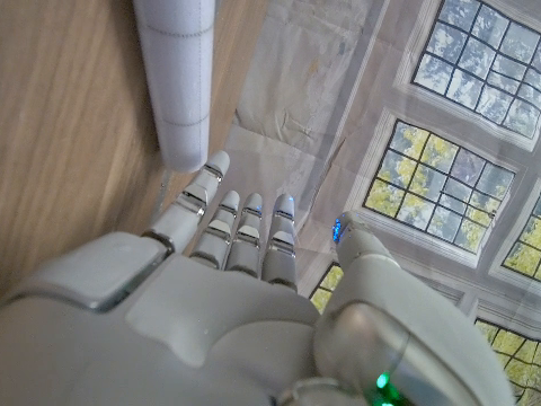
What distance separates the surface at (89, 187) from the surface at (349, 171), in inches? 17.4 inches.
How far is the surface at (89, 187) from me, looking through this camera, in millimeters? 123 millimeters.
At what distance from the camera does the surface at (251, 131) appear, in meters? 0.483 meters.
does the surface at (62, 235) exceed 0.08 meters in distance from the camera Yes.
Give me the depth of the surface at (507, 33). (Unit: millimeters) 495 millimeters.
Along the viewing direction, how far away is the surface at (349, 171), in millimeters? 490 millimeters.
